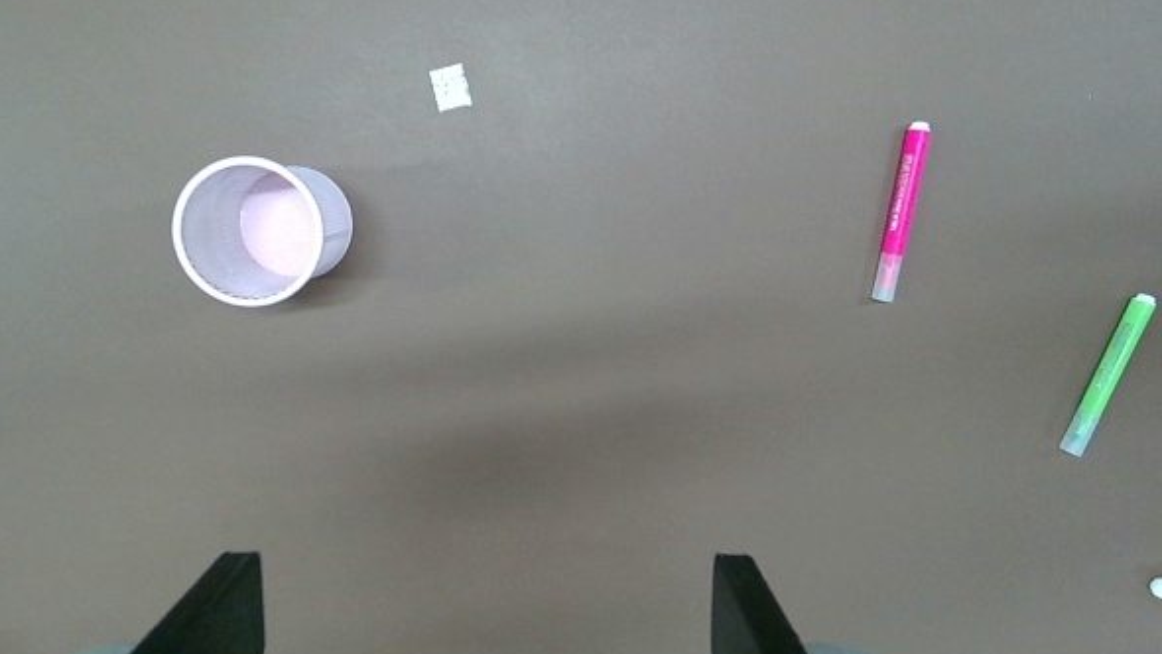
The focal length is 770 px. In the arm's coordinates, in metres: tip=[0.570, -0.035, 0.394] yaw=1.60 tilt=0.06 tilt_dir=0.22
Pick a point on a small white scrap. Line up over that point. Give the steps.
Small white scrap: at (450, 85)
Where the gripper would land: (517, 286)
Offset right in the picture ≈ -0.044 m
Offset up in the picture ≈ 0.144 m
Picture right, in the arm's axes = (cos(yaw), sin(yaw)) = (cos(1.60), sin(1.60)) = (-0.029, 1.000)
Picture up, in the arm's axes = (-sin(yaw), cos(yaw)) = (-1.000, -0.029)
Move = offset right × picture right + offset up × picture up = -0.044 × (-0.029, 1.000) + 0.144 × (-1.000, -0.029) = (-0.143, -0.048) m
New position = tip + move = (0.570, -0.035) + (-0.143, -0.048) = (0.427, -0.083) m
Distance to move = √((-0.143)² + (-0.048)²) = 0.151 m
Lined up before moving (within 0.02 m)? 0.151 ≥ 0.02, so no
